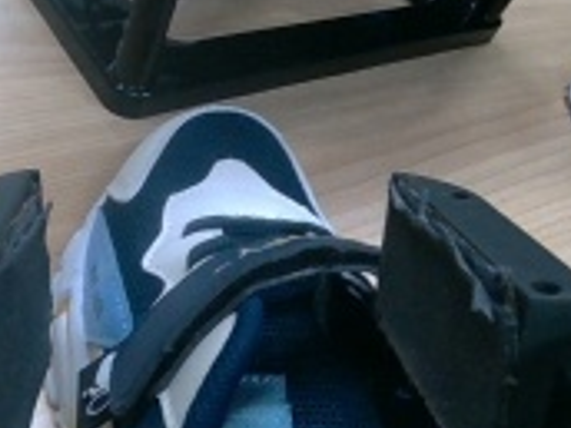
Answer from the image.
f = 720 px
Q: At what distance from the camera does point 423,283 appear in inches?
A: 4.0
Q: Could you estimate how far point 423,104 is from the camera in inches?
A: 15.2
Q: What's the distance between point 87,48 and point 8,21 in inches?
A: 1.7
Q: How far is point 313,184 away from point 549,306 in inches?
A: 9.3
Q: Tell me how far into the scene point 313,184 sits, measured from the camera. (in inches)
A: 12.4
